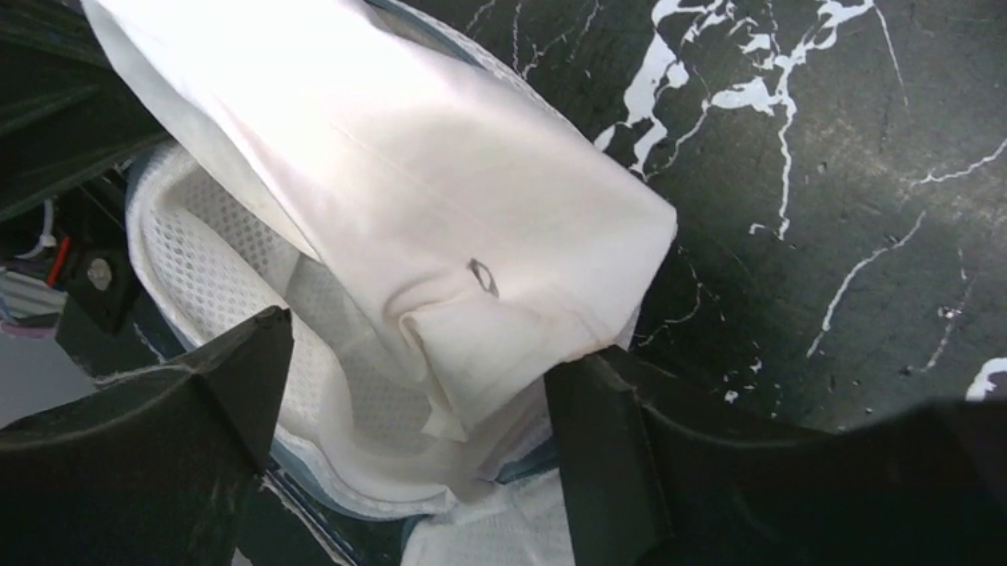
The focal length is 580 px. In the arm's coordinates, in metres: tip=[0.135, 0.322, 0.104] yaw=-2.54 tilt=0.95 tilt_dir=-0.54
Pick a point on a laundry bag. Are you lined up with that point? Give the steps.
Laundry bag: at (205, 265)
Going straight down, the gripper lands at: (412, 320)
Gap right in the picture ≈ -0.090 m
Gap up in the picture ≈ 0.012 m
Picture right, in the arm's axes = (cos(yaw), sin(yaw)) = (cos(-2.54), sin(-2.54)) = (-0.824, -0.566)
Picture up, in the arm's axes = (-sin(yaw), cos(yaw)) = (0.566, -0.824)
Move = gap right × picture right + gap up × picture up = -0.090 × (-0.824, -0.566) + 0.012 × (0.566, -0.824) = (0.081, 0.041) m
New position = tip + move = (0.135, 0.322) + (0.081, 0.041) = (0.216, 0.363) m
Distance to move = √(0.081² + 0.041²) = 0.091 m
Lined up (within 0.02 m)? 0.091 ≥ 0.02, so no
